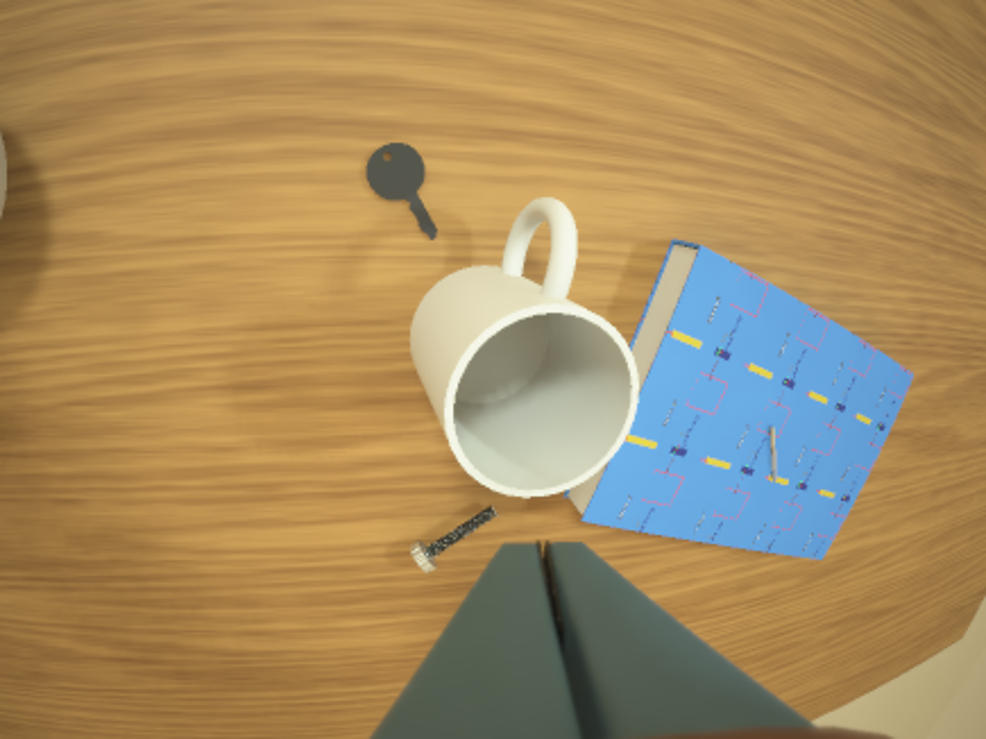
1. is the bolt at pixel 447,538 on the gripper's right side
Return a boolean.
False
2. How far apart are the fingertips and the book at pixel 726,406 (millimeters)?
252
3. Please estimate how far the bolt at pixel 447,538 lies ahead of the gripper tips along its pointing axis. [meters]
0.195
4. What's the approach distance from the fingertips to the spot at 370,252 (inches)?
7.4
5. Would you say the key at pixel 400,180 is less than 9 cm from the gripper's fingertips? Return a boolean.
False
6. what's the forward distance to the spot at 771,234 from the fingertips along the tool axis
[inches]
9.7
